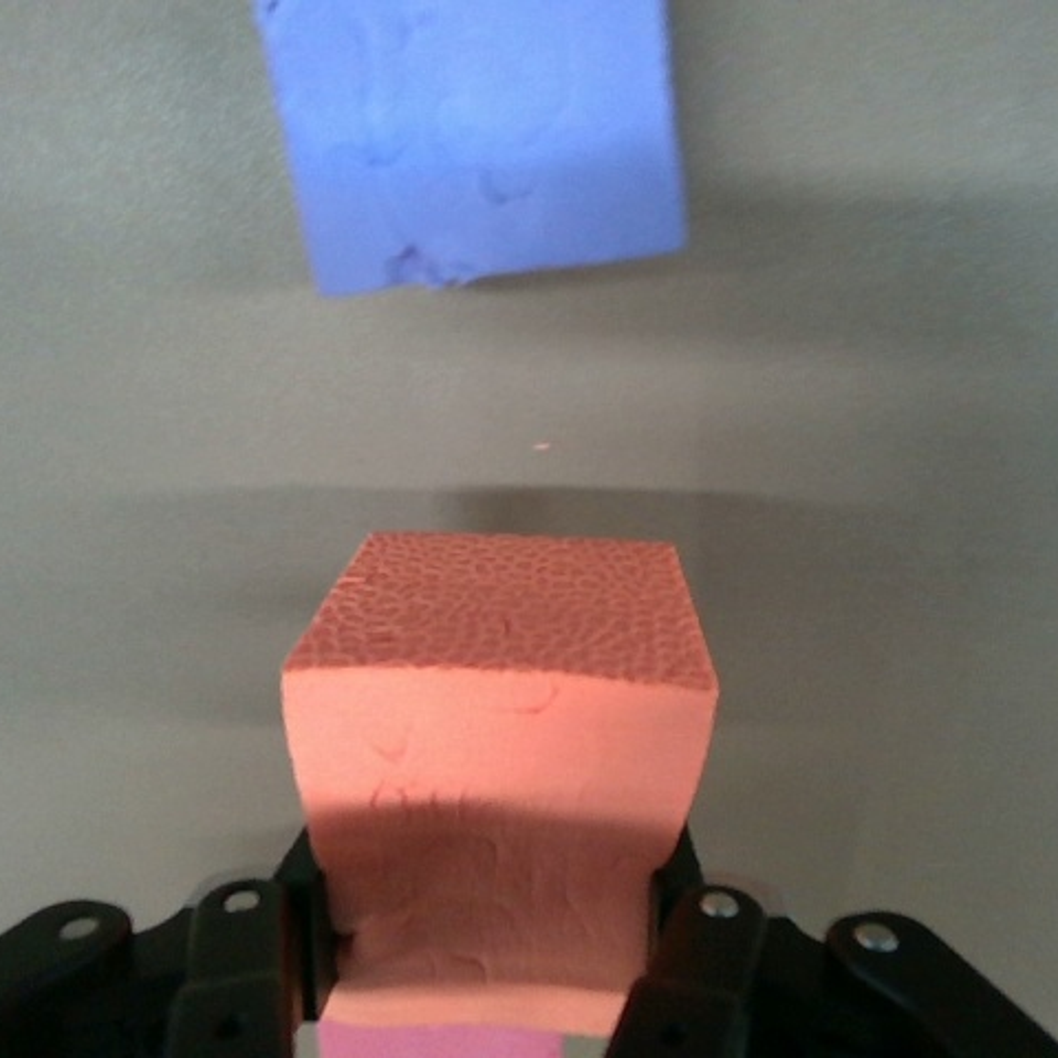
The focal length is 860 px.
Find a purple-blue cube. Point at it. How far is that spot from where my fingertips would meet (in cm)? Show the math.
Where the fingertips would meet: pixel (502, 861), depth: about 16.4 cm
Purple-blue cube: pixel (470, 135), depth: about 13.3 cm
Ahead = object depth - fingertip depth = 13.3 - 16.4 = -3.1 cm
Right of the fingertips: about -0.3 cm
Down from the fingertips: about -12.5 cm
Straight-line distance = sqrt(ahead^2 + right^2 + down^2) = sqrt((-3.1)^2 + (-0.3)^2 + (-12.5)^2) = 12.9 cm
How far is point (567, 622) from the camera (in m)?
0.132
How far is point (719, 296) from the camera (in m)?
0.198
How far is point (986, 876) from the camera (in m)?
0.261
